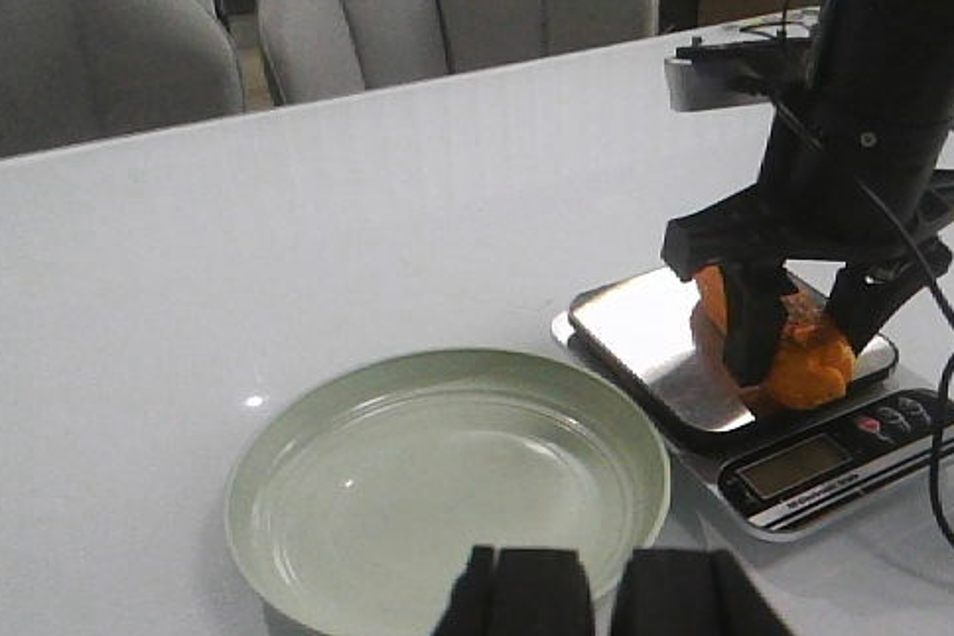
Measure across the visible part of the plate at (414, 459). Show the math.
Physical span ≈ 19.2 cm
Edge pixels: (234, 552), (654, 432)
Span in the image = sqrt((654 - 234)^2 + (552 - 432)^2) = 437 px
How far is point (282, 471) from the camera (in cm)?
45.1
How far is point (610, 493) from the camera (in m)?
0.454
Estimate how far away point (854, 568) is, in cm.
43.3
